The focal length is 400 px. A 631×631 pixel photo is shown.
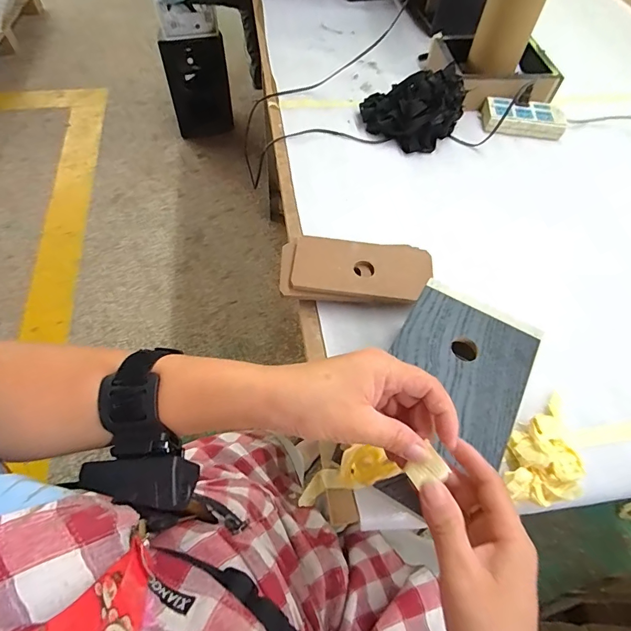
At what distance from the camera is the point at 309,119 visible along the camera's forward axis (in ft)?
2.551

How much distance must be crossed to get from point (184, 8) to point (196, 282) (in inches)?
39.06

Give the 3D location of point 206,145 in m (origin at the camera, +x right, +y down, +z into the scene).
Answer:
(-0.505, -0.785, 1.855)

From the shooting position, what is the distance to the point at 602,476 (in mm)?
459

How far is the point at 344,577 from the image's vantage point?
1.410 ft

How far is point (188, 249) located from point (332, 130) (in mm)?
927

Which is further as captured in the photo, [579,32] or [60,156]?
[60,156]

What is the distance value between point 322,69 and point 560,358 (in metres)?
0.798

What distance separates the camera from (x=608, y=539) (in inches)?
40.02

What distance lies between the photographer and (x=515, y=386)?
393 millimetres

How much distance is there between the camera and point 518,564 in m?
0.229

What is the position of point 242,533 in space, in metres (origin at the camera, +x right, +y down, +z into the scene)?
(-0.064, 0.192, 0.354)

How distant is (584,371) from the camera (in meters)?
0.551

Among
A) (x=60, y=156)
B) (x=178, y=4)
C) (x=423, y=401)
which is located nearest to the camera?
(x=423, y=401)

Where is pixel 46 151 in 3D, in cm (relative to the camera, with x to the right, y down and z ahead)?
(-117.8, -71.8, 176.1)

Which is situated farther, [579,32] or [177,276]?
[177,276]

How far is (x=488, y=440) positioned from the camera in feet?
1.193

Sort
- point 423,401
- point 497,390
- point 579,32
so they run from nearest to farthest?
1. point 423,401
2. point 497,390
3. point 579,32

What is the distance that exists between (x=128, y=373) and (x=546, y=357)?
549 millimetres

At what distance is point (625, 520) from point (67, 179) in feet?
7.520

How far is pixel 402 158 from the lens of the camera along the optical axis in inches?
29.57

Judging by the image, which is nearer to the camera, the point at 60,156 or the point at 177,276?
the point at 177,276

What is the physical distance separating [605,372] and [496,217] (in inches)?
12.43
